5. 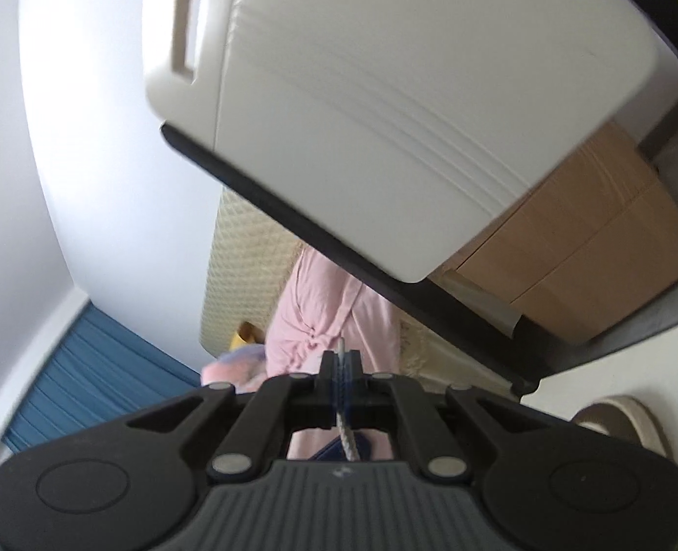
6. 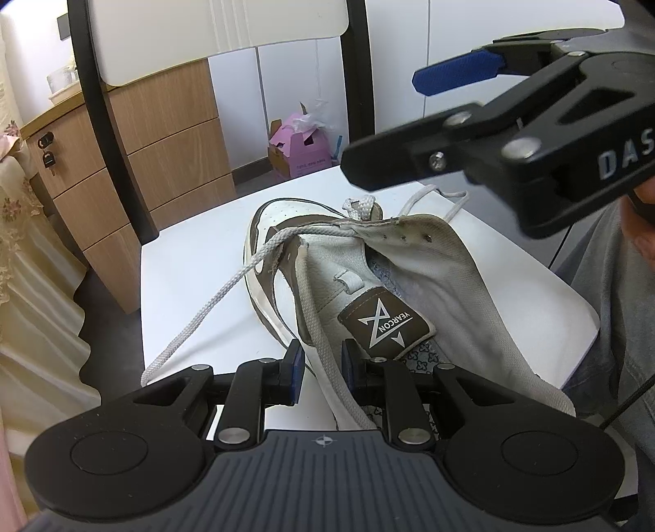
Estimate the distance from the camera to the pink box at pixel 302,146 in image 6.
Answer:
0.77 m.
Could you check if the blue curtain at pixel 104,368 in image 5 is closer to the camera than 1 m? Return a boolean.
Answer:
False
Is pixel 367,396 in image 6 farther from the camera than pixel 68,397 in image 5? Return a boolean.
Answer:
False
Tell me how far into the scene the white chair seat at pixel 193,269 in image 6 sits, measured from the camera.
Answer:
0.28 m.
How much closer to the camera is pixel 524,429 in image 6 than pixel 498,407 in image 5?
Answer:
0.02 m.
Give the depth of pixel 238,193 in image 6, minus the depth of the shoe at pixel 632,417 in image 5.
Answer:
0.95 m.
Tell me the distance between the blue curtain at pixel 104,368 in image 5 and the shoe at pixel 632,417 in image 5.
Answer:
3.47 m.
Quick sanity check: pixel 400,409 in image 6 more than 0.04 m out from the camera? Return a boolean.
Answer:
True
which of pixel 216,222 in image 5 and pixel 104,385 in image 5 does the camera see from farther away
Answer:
Pixel 104,385 in image 5.
